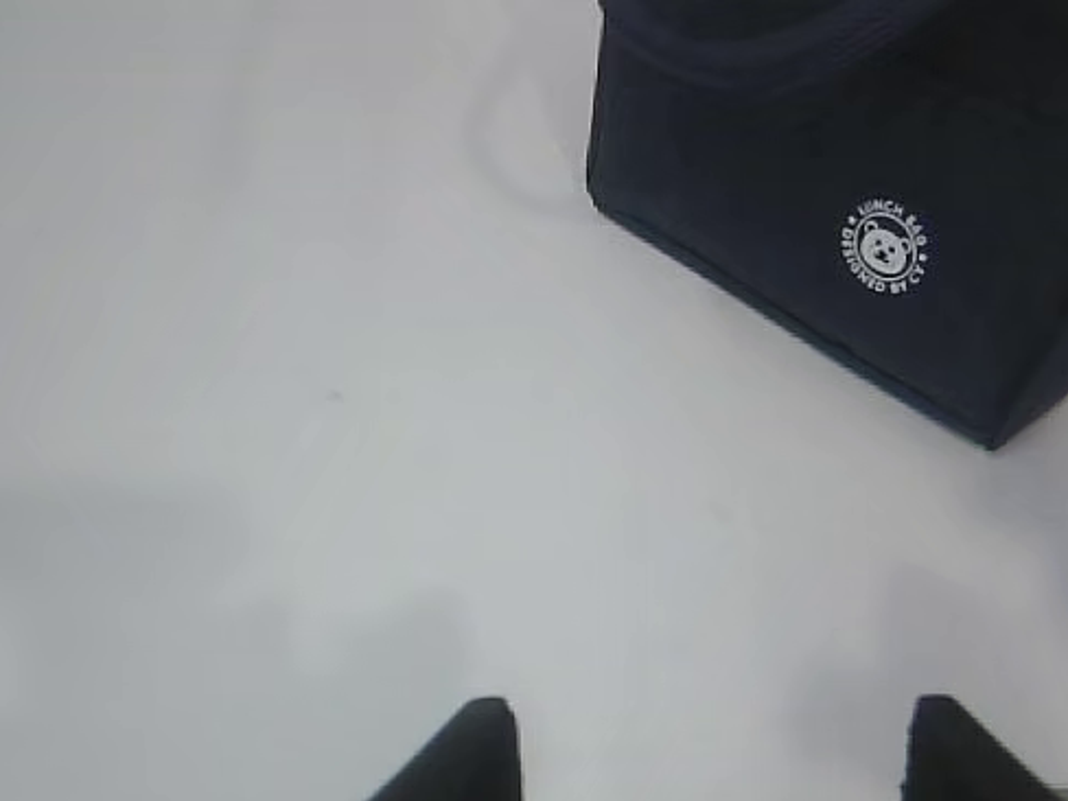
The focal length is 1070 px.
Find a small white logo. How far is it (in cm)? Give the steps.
Pixel: (880, 239)
Edges: (853, 214), (920, 281)
Apparent size = √((920 - 853)² + (281 - 214)²) = 95 px
Real size ≈ 3.1 cm
Distance from the camera = focal length · real size / apparent size = 1070 · 3.1 / 95 = 34.9 cm
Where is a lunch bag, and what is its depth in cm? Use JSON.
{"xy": [948, 187], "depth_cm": 33.1}
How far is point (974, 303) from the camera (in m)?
0.350
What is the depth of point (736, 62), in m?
0.297
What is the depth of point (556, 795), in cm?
30.1
